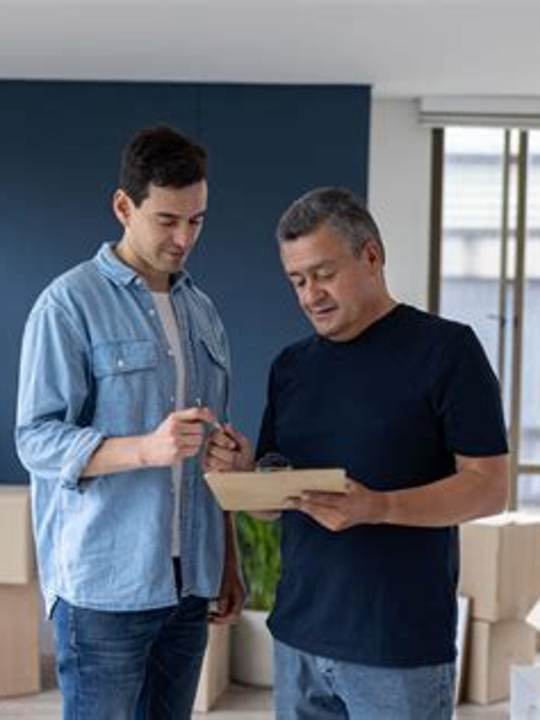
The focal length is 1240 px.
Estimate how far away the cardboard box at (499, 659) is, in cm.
449.2
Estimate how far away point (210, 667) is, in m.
4.324
